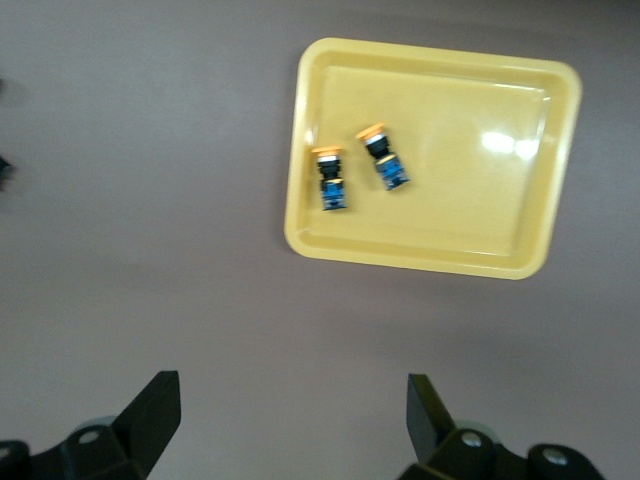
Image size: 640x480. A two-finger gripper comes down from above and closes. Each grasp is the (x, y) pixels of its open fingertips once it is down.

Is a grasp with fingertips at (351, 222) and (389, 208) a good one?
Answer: No

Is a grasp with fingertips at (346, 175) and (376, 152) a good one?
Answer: No

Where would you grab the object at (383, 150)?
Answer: [[364, 167], [400, 148]]

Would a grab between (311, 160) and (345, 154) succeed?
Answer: Yes

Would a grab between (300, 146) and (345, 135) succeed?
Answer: No

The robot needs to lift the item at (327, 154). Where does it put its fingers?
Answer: [[311, 181], [349, 174]]

